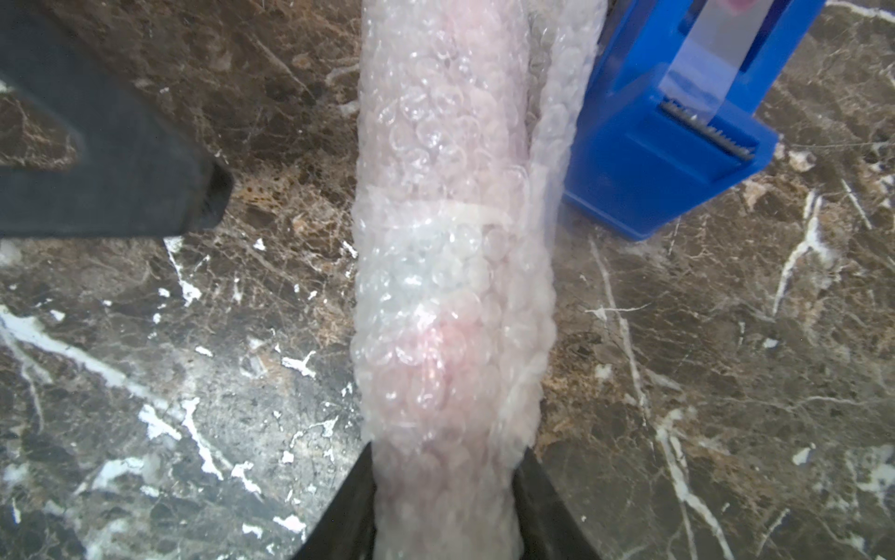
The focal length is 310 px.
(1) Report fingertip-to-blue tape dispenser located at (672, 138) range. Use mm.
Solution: 117 mm.
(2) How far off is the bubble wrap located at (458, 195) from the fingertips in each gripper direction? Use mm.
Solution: Right 3 mm, then up 67 mm, then forward 29 mm.
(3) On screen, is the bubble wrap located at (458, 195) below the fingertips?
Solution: No.
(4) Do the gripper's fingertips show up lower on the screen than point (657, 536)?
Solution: No.
